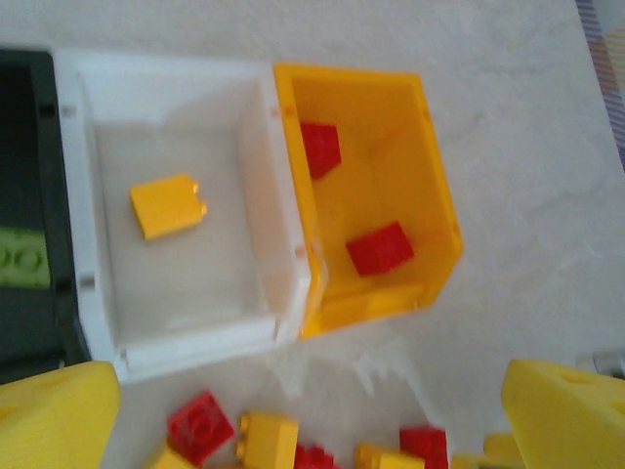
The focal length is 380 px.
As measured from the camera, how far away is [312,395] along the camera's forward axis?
0.962 ft

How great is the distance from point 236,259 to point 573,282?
1.256ft

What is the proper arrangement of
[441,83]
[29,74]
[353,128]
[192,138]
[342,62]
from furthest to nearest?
[441,83], [342,62], [353,128], [192,138], [29,74]

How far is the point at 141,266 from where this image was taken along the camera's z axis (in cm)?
26.3

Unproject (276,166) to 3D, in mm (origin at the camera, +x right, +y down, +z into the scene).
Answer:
(-18, -42, 232)

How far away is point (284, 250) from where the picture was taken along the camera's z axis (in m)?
0.23

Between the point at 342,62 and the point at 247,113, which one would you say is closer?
the point at 247,113

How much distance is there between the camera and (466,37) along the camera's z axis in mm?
443

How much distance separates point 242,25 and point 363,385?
0.32 metres

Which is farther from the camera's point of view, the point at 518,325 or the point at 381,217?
the point at 518,325

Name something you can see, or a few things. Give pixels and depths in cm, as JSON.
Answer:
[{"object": "white bin", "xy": [187, 337], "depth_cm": 22.7}, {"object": "orange bin", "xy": [435, 195], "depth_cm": 28.2}, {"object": "green brick", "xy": [21, 256], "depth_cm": 23.2}, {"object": "black bin", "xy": [24, 117], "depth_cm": 23.6}]

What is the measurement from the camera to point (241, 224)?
0.30 meters

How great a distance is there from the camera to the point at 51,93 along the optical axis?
7.55 inches

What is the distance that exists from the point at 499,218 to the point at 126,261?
36.0 cm

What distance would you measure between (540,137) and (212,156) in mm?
394

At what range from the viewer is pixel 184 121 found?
27.8cm

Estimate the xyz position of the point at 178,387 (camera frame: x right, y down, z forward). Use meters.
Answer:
(-0.088, 0.103, 0.260)

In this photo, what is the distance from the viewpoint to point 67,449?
0.07m
